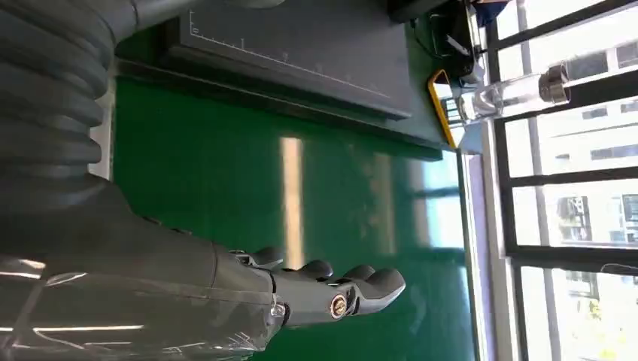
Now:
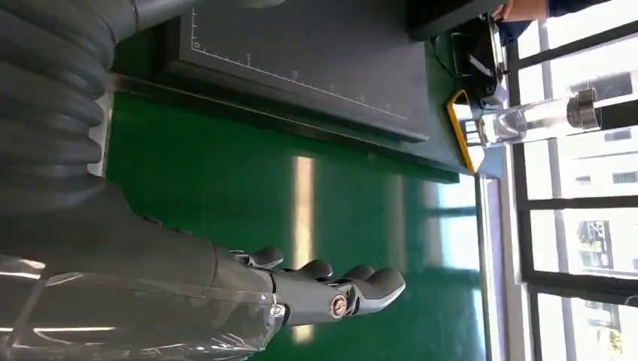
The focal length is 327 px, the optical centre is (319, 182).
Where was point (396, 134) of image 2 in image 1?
[381, 112]
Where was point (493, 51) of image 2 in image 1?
[470, 32]
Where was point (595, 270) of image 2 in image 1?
[575, 242]
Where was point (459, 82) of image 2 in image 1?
[438, 62]
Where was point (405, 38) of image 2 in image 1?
[386, 21]
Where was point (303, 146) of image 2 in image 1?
[293, 126]
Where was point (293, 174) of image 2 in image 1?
[283, 156]
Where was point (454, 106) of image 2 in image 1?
[434, 85]
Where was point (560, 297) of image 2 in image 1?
[542, 269]
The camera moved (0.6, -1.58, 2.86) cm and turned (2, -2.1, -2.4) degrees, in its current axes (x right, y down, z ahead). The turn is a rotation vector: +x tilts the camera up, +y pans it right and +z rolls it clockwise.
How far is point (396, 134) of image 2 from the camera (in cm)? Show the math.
In image 1: (381, 112)
Lens distortion: small
With the camera's turn undone = (381, 112) rotated by (-2, 2.1, 2.4) degrees = (396, 126)
Parallax in y = 126 - 134 = -8 px, too small to triangulate
Depth by eye ≈ 44.0 cm
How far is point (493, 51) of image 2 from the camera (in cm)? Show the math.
In image 1: (470, 32)
Lens distortion: small
With the camera's turn undone = (470, 32) rotated by (-2, 2.1, 2.4) degrees = (488, 50)
Parallax in x = 488 - 493 = -5 px, too small to triangulate
Depth by eye ≈ 62.9 cm
